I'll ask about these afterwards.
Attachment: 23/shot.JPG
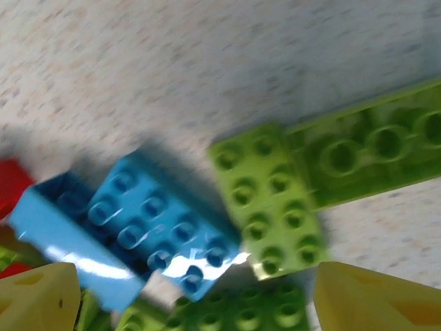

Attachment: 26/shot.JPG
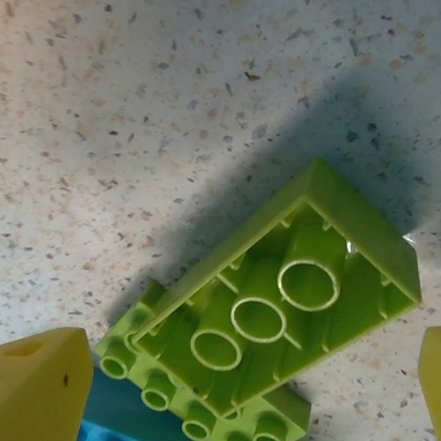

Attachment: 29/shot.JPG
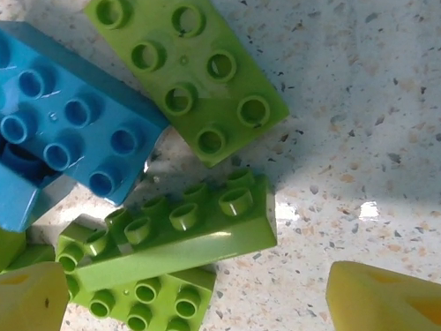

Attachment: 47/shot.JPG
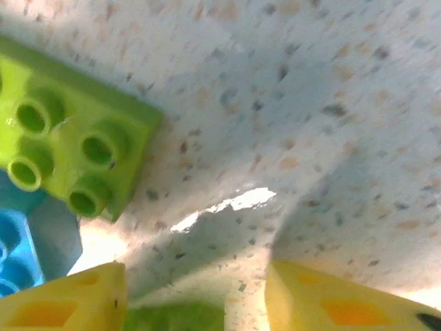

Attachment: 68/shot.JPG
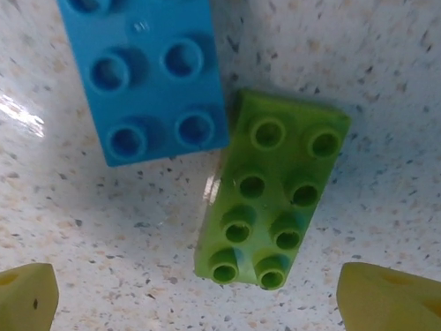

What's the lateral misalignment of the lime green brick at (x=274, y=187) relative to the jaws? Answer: Should be 23 mm to the right.
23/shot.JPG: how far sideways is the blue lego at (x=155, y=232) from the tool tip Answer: For the blue lego at (x=155, y=232): 16 mm to the left.
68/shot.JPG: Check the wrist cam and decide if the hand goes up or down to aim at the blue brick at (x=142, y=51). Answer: Camera frame says up.
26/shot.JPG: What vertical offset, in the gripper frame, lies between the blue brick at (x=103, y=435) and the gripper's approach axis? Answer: Nudge it 63 mm down.
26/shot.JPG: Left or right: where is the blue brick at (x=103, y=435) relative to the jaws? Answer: Left, judging by the image.
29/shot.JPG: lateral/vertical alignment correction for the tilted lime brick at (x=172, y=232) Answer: Move 7 mm to the left and 5 mm up.
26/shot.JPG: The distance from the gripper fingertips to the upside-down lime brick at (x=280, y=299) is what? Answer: I'd put it at 12 mm.
